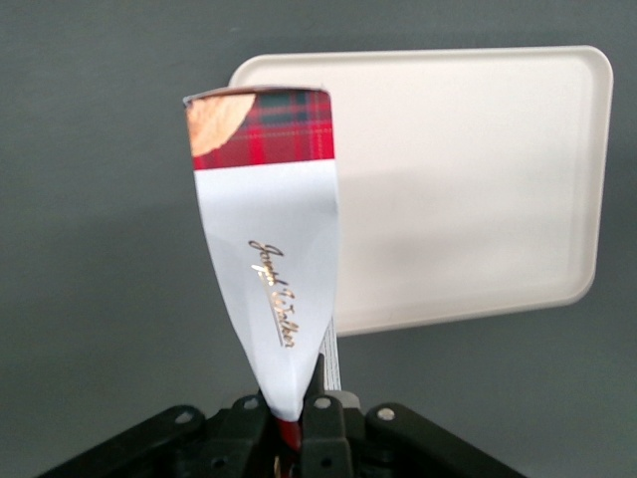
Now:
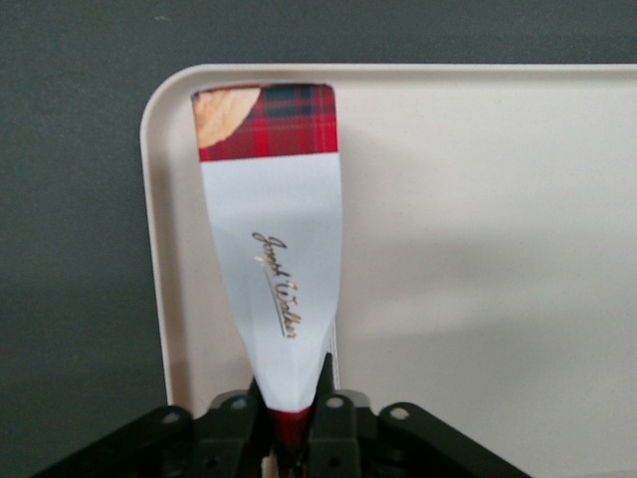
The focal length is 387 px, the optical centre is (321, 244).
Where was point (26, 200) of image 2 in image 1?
[166, 134]
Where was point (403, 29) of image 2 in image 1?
[365, 32]
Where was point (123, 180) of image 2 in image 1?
hidden
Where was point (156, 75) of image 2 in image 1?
[233, 62]
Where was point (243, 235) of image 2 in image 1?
moved
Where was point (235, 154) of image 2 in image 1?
moved
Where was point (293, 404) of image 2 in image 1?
moved
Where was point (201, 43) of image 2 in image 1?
[256, 44]
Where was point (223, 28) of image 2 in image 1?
[268, 35]
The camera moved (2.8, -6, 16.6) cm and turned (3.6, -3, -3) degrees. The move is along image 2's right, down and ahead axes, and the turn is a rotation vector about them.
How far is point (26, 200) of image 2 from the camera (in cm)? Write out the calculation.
Same point in image 1: (166, 134)
Lens distortion: small
Corrected for the turn = (166, 134) rotated by (-3.6, 3, 3) degrees = (196, 155)
Shift in x = 196 − 26 = 170 px
Pixels from centre = 196 − 321 = -125 px
Depth = (focal length × move right − pixels from centre × move ahead) ÷ shift = (387 × 2.8 − (-125) × 16.6) ÷ 170 = (1083.6 − (-2075)) ÷ 170 = 3158.6 ÷ 170 = 18.6 cm
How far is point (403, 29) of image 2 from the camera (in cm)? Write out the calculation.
Same point in image 1: (365, 32)
Lens distortion: small
Corrected for the turn = (365, 32) rotated by (-3.6, 3, 3) degrees = (394, 64)
Shift in y = 64 − 29 = 35 px
Pixels from centre = 64 − 244 = -180 px
Depth = (focal length × move down − pixels from centre × move ahead) ÷ shift = (387 × (-6) − (-180) × 16.6) ÷ 35 = (-2322 − (-2988)) ÷ 35 = 666 ÷ 35 = 19.0 cm
